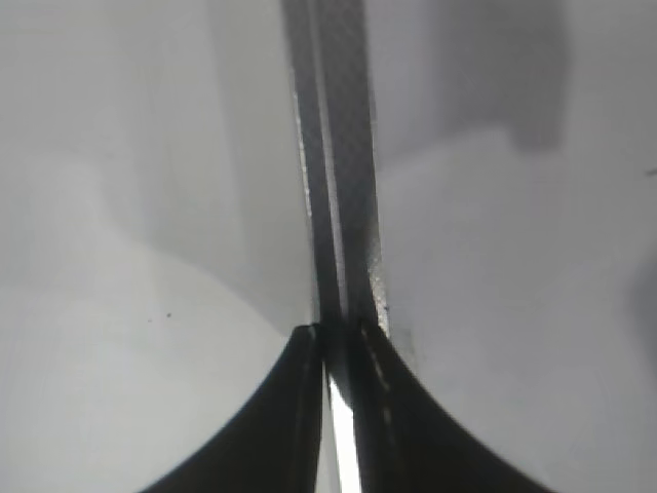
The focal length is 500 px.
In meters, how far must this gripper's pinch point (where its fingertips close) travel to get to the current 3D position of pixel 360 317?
0.016

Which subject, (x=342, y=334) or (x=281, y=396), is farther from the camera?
(x=342, y=334)

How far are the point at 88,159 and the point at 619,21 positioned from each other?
13.2 cm

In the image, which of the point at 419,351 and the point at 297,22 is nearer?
the point at 297,22

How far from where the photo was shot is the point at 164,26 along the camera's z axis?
0.115 m

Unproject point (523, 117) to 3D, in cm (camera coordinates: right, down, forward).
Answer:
(4.9, -2.8, 12.8)

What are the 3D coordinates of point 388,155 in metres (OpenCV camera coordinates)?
(0.015, -0.019, 0.127)

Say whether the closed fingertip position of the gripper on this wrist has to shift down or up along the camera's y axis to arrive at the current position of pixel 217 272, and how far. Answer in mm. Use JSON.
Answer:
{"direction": "up", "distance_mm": 24}

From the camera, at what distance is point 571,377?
15.0 centimetres

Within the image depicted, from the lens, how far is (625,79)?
0.416ft

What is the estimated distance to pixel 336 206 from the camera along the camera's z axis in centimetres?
12.4

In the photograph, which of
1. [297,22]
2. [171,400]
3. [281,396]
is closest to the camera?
[281,396]

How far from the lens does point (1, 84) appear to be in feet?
0.381

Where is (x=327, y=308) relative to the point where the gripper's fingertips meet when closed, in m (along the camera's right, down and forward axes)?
(-0.003, -0.015, 0.010)

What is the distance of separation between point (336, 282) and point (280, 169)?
32 mm

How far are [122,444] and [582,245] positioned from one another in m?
0.139

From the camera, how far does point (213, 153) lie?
0.124 metres

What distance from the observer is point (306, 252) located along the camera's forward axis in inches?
5.21

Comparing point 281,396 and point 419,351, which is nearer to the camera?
point 281,396

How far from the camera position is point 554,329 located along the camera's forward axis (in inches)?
5.73

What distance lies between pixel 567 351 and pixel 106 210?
0.435 feet

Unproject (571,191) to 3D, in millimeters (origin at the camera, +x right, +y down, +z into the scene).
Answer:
(64, -10, 134)

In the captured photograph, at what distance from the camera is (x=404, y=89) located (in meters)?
0.123

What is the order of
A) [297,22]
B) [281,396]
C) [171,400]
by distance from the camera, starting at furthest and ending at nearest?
[171,400] → [297,22] → [281,396]

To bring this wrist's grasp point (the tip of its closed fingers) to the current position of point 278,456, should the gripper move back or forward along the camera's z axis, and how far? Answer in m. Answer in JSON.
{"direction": "back", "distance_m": 0.052}

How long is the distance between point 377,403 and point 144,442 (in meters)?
0.091

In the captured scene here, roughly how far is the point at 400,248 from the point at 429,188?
0.057ft
